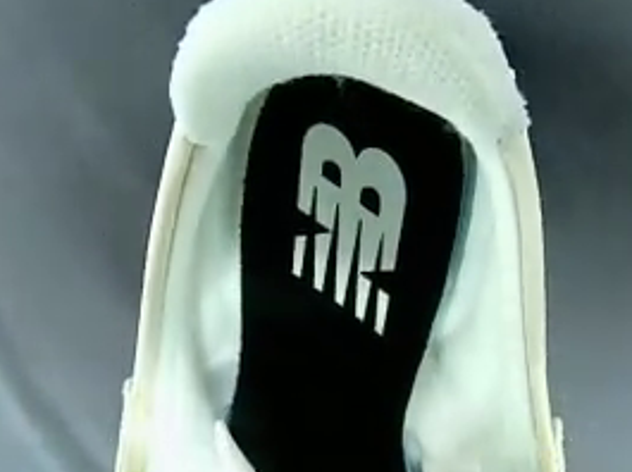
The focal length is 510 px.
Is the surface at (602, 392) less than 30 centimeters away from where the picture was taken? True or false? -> True
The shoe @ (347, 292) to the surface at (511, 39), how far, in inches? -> 4.0
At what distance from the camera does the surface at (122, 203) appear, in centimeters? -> 18.4
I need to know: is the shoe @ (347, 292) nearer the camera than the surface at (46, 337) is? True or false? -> True
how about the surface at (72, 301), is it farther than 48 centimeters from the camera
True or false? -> False
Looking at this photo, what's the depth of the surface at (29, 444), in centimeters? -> 23.0
